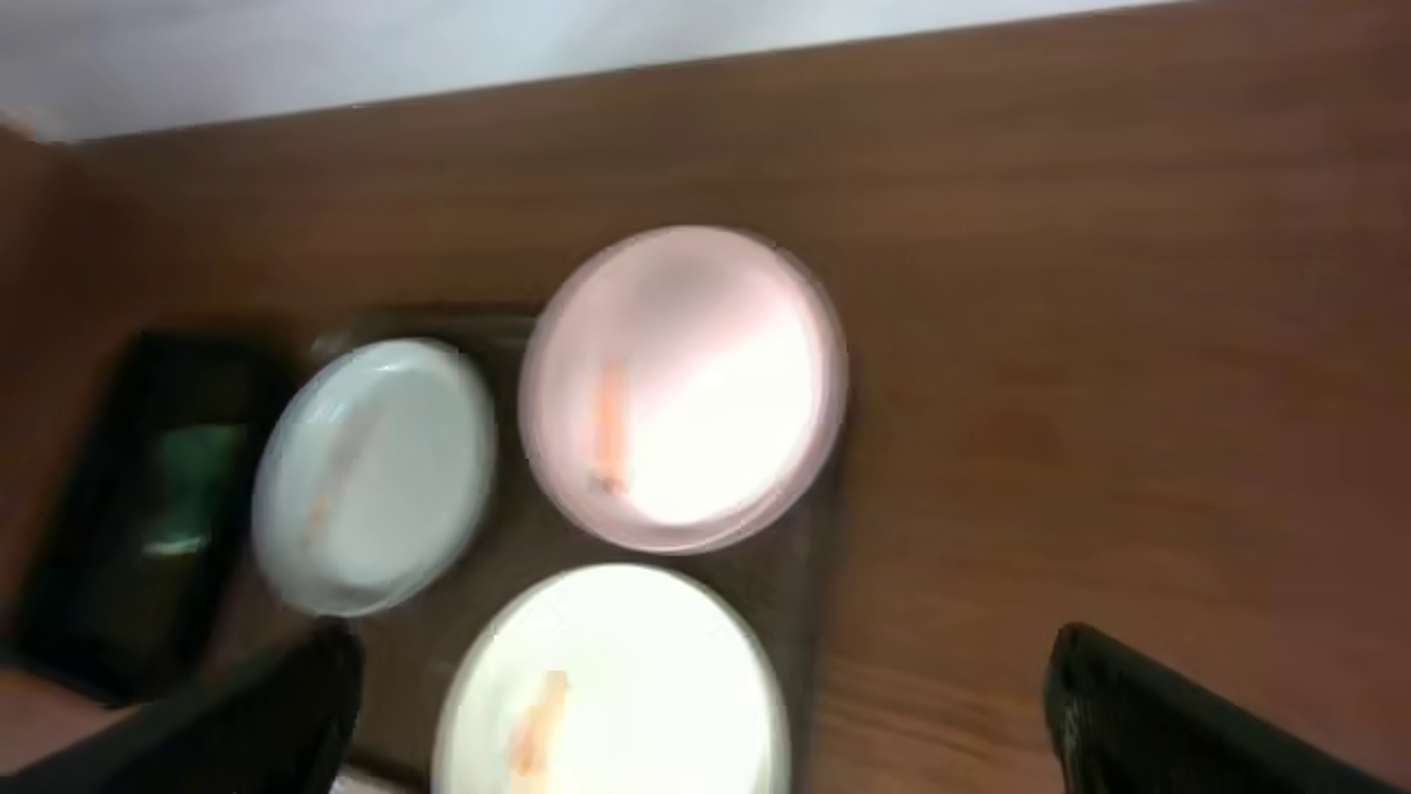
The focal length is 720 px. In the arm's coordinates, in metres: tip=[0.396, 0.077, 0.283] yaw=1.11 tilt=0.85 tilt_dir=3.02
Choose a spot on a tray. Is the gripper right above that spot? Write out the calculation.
Tray: at (766, 572)
Where the gripper would land: (907, 660)
Gap right in the picture ≈ -0.071 m
Gap up in the picture ≈ 0.045 m
Picture right, in the arm's axes = (cos(yaw), sin(yaw)) = (cos(1.11), sin(1.11)) = (0.445, 0.896)
Picture up, in the arm's axes = (-sin(yaw), cos(yaw)) = (-0.896, 0.445)
Move = gap right × picture right + gap up × picture up = -0.071 × (0.445, 0.896) + 0.045 × (-0.896, 0.445) = (-0.072, -0.044) m
New position = tip + move = (0.396, 0.077) + (-0.072, -0.044) = (0.324, 0.033) m
Length of the move = √((-0.072)² + (-0.044)²) = 0.084 m
Lined up (within 0.02 m)? 0.084 ≥ 0.02, so no
